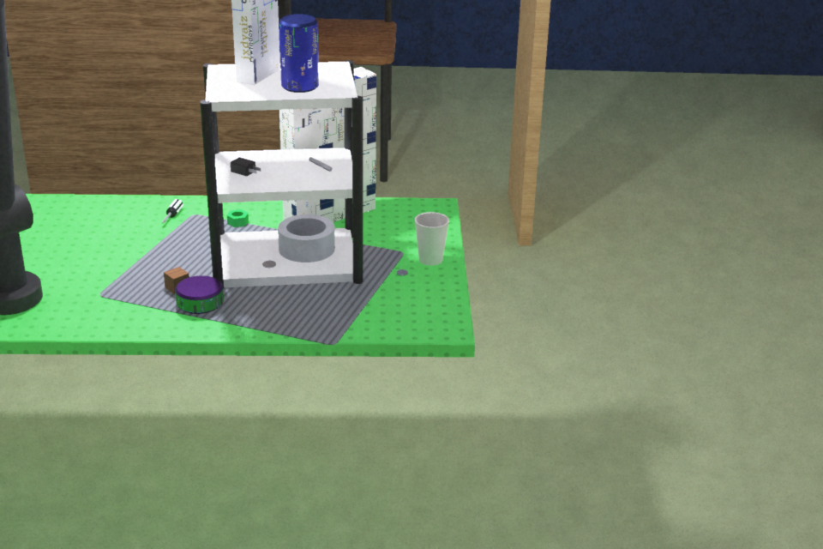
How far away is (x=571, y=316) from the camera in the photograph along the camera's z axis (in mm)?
3337

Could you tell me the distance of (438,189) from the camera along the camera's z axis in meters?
4.072

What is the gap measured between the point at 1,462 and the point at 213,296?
97.0 centimetres

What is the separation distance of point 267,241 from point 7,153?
540 mm

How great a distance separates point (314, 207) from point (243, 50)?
0.423m

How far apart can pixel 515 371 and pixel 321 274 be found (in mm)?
1046

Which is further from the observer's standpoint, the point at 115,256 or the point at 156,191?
the point at 156,191

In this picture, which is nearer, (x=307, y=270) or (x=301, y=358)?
(x=307, y=270)

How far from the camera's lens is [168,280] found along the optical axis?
6.994ft

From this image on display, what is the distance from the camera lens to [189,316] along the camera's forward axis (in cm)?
206.9

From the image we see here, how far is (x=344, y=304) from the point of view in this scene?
83.16 inches

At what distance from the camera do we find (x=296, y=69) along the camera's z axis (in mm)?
2001

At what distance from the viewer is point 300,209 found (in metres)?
2.333

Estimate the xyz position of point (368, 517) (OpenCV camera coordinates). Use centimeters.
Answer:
(-9.6, 53.7, 257.2)

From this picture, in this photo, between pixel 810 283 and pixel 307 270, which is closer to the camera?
pixel 307 270

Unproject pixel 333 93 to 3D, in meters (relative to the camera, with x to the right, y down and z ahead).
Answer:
(-0.135, -0.314, 2.024)

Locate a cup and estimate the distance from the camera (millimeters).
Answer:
[431,237], 2213 millimeters

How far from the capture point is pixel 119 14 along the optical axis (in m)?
3.398
